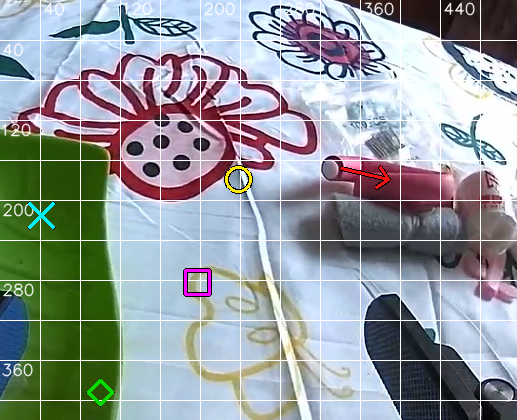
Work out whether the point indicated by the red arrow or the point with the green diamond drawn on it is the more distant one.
point indicated by the red arrow
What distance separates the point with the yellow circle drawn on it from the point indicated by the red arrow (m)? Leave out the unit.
0.087
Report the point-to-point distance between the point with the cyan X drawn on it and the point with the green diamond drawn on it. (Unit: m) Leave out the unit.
0.098
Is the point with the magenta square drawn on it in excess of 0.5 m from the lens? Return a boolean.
false
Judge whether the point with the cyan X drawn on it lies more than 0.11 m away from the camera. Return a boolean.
true
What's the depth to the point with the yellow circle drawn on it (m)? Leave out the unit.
0.260
